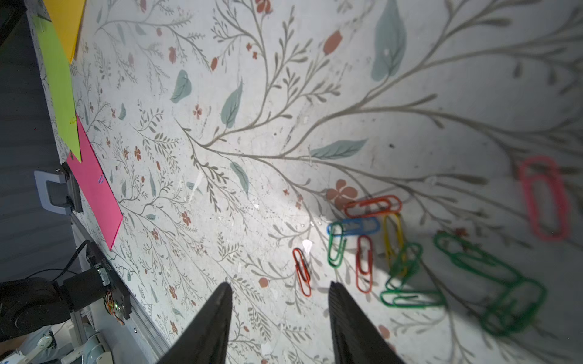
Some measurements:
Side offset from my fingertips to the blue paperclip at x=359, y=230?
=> For the blue paperclip at x=359, y=230: 3.9 centimetres right.
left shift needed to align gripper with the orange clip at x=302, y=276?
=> No
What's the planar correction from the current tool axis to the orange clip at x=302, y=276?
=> Move the gripper 1.2 centimetres right and 2.4 centimetres down.
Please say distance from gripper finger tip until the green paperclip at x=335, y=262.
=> Around 3.7 centimetres, I'd say.
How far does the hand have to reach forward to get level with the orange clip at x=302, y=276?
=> About 2.9 centimetres, forward only.
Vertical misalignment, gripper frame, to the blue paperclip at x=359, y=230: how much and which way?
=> Move 1.9 centimetres up.
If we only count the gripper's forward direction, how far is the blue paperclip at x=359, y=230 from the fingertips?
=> The blue paperclip at x=359, y=230: 2.0 centimetres.
